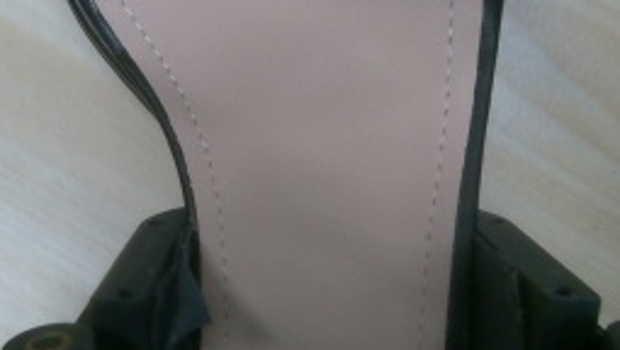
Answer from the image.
Report the depth value at point column 130, row 113.
a) 0.065 meters
b) 0.032 meters
c) 0.275 meters
d) 0.134 meters
-> d
Less than 0.08 meters between the lens and point column 142, row 139?
a) Yes
b) No
-> b
Find the depth of point column 27, row 205.
a) 0.063 meters
b) 0.137 meters
c) 0.297 meters
d) 0.644 meters
-> b
How far from the camera would you say point column 42, row 173 is?
a) 0.281 meters
b) 0.032 meters
c) 0.136 meters
d) 0.065 meters
-> c
How far do you reckon point column 18, row 149 is from point column 130, row 113?
a) 0.032 meters
b) 0.048 meters
-> a
